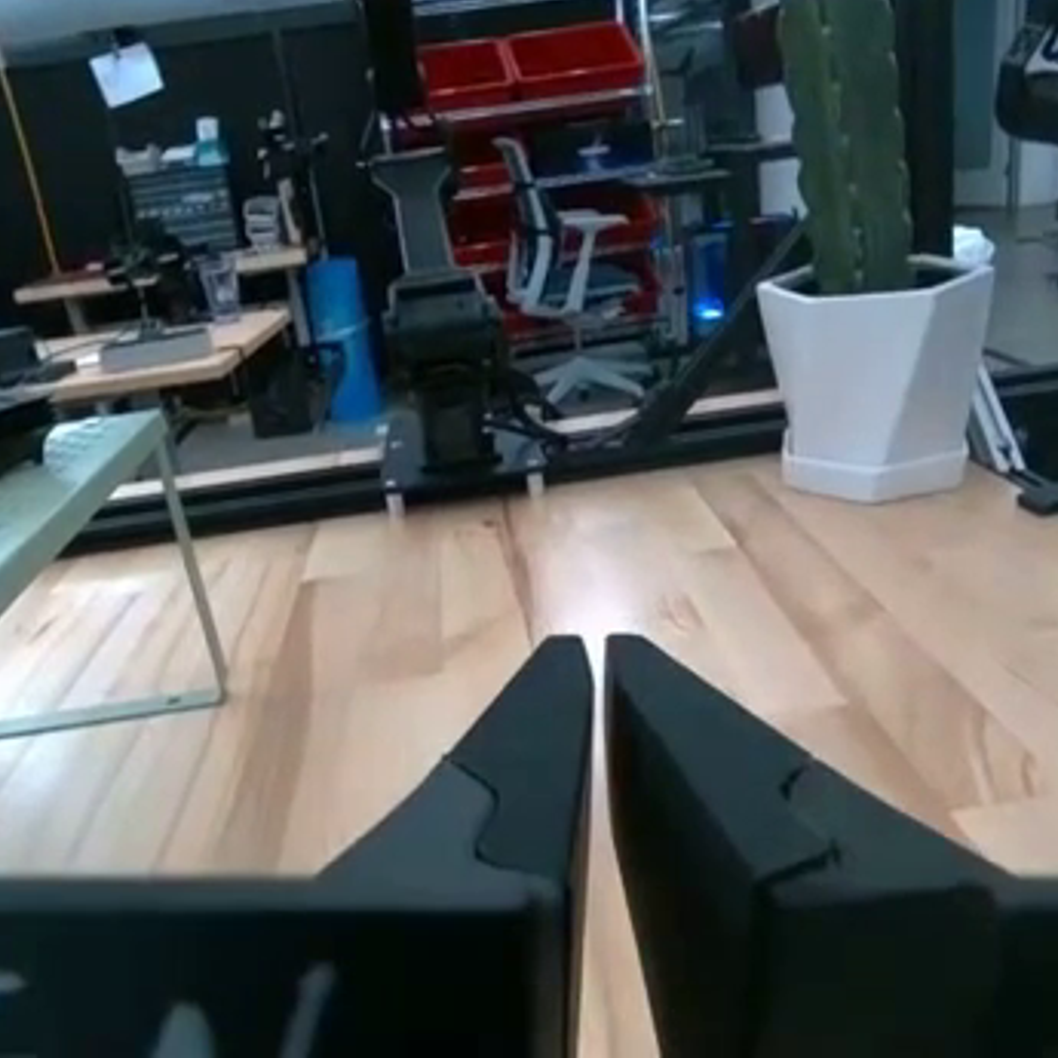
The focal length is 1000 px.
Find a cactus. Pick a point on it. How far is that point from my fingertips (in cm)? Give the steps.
Where the fingertips would meet: pixel (603, 690), depth ≈ 11.0 cm
Cactus: pixel (832, 26), depth ≈ 58.2 cm
Ahead = object depth - fingertip depth = 58.2 - 11.0 = 47.2 cm
Right of the fingertips ≈ 17.9 cm
Down from the fingertips ≈ -30.8 cm
Straight-line distance = √(ahead² + right² + down²) = √(47.2² + 17.9² + (-30.8)²) = 59.1 cm
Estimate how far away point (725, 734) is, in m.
0.079
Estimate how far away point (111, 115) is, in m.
4.142
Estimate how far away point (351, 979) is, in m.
0.034
